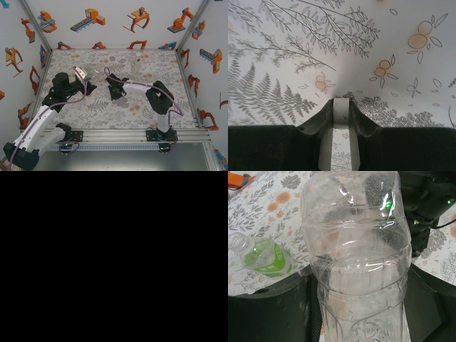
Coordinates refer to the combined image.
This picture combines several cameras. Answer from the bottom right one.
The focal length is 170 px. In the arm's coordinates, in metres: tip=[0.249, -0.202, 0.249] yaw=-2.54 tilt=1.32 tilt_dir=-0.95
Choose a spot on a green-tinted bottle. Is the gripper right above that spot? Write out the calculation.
Green-tinted bottle: pixel (261, 257)
Where the gripper would land: (363, 259)
Offset right in the picture ≈ -0.190 m
Offset up in the picture ≈ 0.050 m
Picture right, in the arm's axes = (cos(yaw), sin(yaw)) = (cos(-2.54), sin(-2.54)) = (-0.824, -0.566)
Picture up, in the arm's axes = (-sin(yaw), cos(yaw)) = (0.566, -0.824)
Move = offset right × picture right + offset up × picture up = -0.190 × (-0.824, -0.566) + 0.050 × (0.566, -0.824) = (0.185, 0.066) m
Goal = tip + move = (0.249, -0.202) + (0.185, 0.066) = (0.434, -0.136) m
Distance to move = √(0.185² + 0.066²) = 0.196 m
Lined up (within 0.02 m)? 0.196 ≥ 0.02, so no
